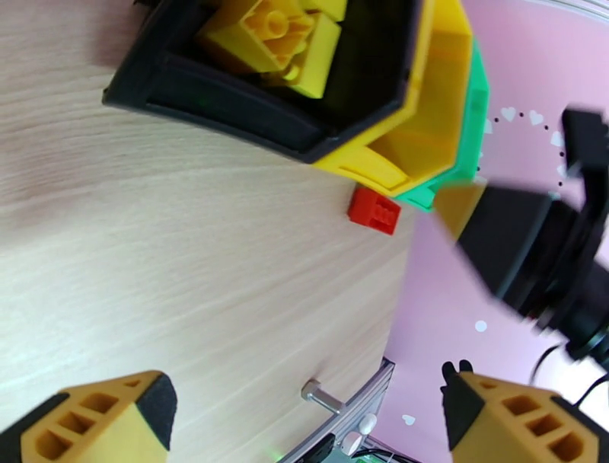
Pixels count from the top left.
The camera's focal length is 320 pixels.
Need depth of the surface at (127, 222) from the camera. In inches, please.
5.4 in, roughly.
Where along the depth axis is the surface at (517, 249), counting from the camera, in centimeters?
I'd estimate 12.2 cm.
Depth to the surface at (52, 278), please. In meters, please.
The camera is 0.109 m from the surface at (52, 278).
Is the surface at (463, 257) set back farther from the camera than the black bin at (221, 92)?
yep
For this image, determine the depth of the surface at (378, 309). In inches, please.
Estimated at 16.6 in.
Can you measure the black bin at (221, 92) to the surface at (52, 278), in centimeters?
Just about 11.2 cm.
